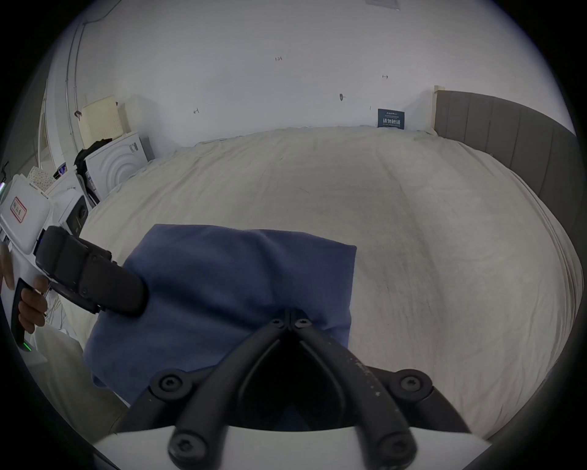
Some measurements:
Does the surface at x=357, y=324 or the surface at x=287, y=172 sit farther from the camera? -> the surface at x=287, y=172
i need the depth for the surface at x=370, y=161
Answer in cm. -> ~32.1 centimeters
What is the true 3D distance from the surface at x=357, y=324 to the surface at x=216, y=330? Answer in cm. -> ~10.8 centimeters
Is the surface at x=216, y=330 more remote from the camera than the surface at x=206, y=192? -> no
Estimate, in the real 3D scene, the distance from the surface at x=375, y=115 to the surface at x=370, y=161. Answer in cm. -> ~81.5 centimeters
